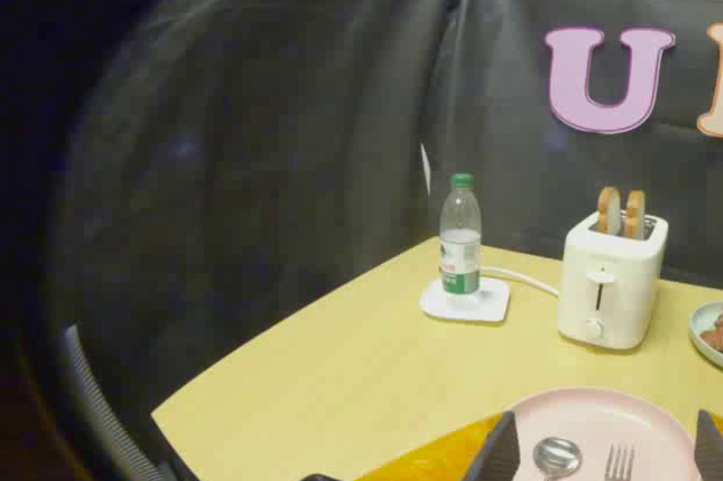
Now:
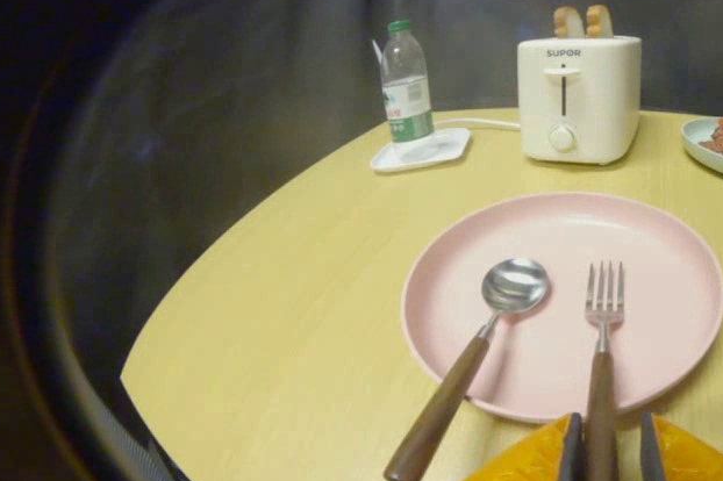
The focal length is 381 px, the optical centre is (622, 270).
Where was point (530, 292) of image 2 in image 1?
[568, 463]
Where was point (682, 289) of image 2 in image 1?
[671, 471]
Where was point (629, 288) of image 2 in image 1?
[635, 463]
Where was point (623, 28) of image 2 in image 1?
[654, 202]
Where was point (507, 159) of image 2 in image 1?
[542, 328]
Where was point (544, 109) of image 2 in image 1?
[582, 303]
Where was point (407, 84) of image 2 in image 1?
[464, 243]
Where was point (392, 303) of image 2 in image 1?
hidden
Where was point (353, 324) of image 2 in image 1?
hidden
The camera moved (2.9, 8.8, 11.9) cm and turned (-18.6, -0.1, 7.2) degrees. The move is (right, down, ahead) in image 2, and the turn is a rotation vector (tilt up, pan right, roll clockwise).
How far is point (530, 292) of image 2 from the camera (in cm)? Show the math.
Same point in image 1: (568, 463)
Lens distortion: too large to triangulate
Depth ~ 24.2 cm
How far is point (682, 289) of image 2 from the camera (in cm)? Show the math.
Same point in image 1: (671, 471)
Lens distortion: too large to triangulate
Depth ~ 25.3 cm
